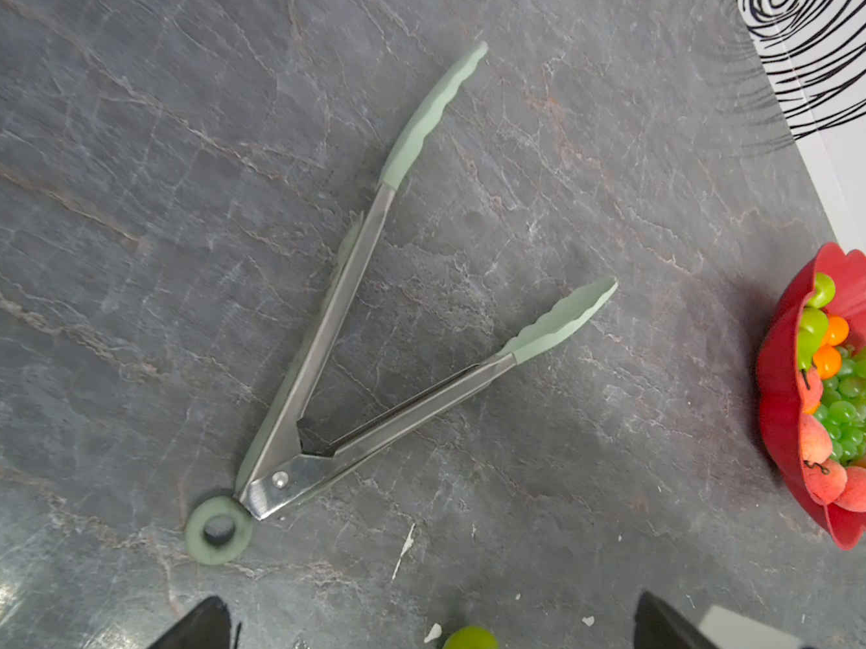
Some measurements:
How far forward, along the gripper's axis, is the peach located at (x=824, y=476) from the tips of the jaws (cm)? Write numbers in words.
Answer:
twenty-three centimetres
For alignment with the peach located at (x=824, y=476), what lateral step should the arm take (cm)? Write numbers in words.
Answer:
thirty-four centimetres to the right
